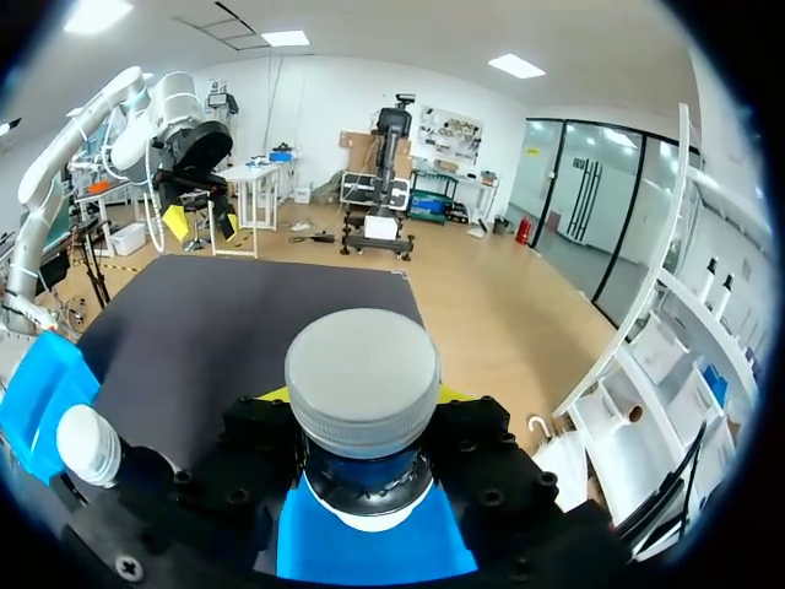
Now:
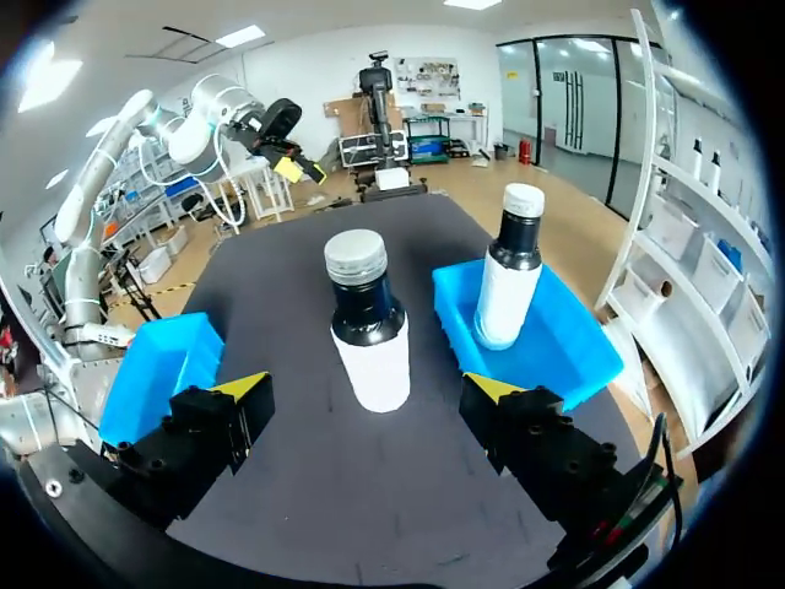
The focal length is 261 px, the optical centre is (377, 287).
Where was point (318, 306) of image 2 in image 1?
[187, 386]
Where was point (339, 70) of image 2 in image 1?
[367, 103]
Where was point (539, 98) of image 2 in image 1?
[552, 181]
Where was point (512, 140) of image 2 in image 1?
[514, 217]
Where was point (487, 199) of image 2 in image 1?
[470, 273]
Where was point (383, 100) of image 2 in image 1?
[395, 144]
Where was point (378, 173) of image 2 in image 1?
[368, 218]
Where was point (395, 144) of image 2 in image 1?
[396, 192]
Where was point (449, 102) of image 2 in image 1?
[463, 164]
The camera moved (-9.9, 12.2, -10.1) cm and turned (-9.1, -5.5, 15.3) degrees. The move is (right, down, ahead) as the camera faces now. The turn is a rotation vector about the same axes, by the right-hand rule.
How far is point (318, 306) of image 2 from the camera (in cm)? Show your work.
Match in image 1: (187, 386)
Lens distortion: too large to triangulate
Estimated depth ≈ 41.5 cm
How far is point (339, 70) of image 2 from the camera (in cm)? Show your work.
Match in image 1: (367, 103)
Lens distortion: too large to triangulate
Estimated depth ≈ 285.4 cm
